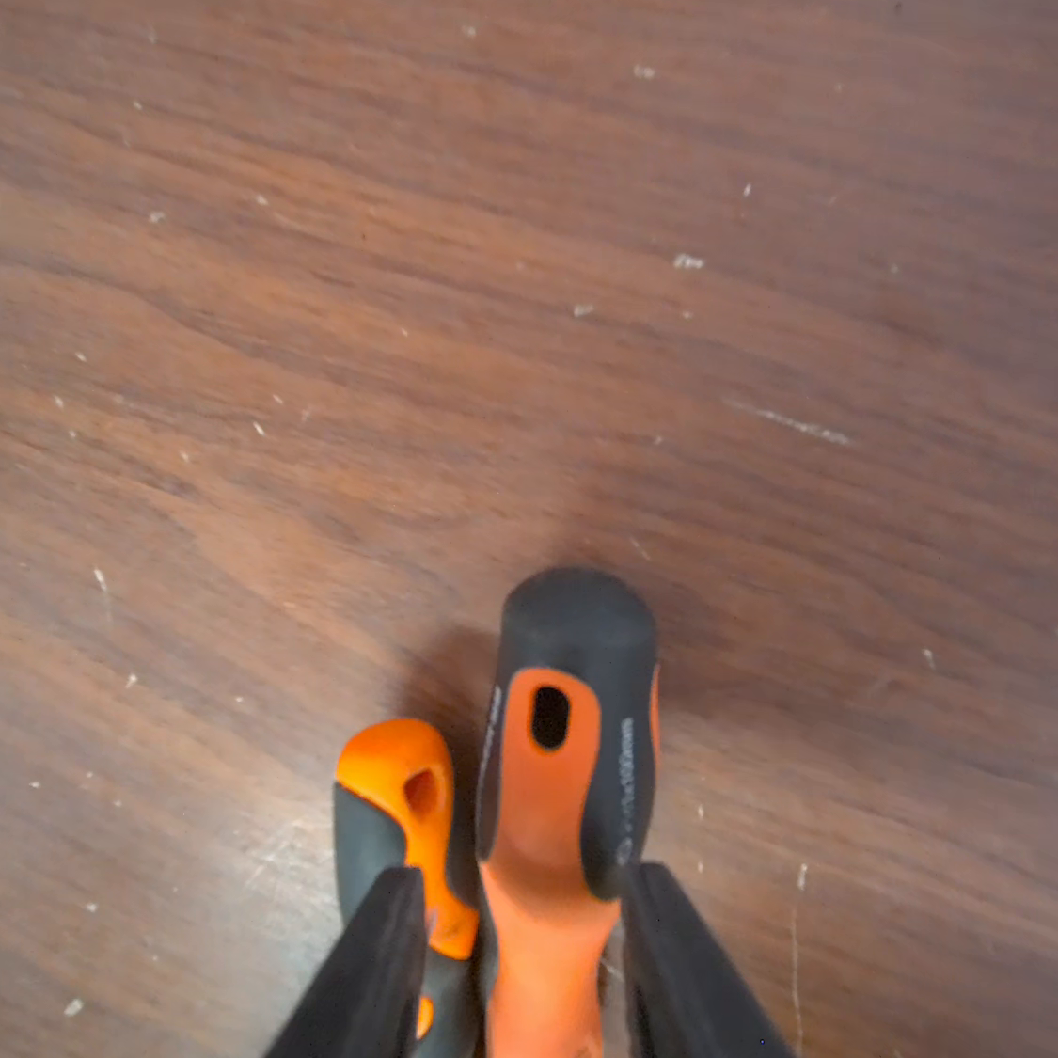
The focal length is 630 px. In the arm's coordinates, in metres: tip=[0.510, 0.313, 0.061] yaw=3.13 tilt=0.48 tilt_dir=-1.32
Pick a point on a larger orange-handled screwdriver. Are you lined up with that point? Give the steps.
Larger orange-handled screwdriver: pixel (551, 815)
Where the gripper would land: (533, 884)
Gap right in the image ≈ 0.003 m
Gap up in the image ≈ 0.011 m
Image right, in the arm's axes = (cos(yaw), sin(yaw)) = (cos(3.13), sin(3.13)) = (-1.000, 0.012)
Image up, in the arm's axes = (-sin(yaw), cos(yaw)) = (-0.012, -1.000)
Move = gap right · image right + gap up · image up = 0.003 · (-1.000, 0.012) + 0.011 · (-0.012, -1.000) = (-0.003, -0.011) m
New position = tip + move = (0.510, 0.313) + (-0.003, -0.011) = (0.507, 0.302) m
Distance to move = √((-0.003)² + (-0.011)²) = 0.011 m
Lined up (within 0.02 m)? 0.011 < 0.02, so yes
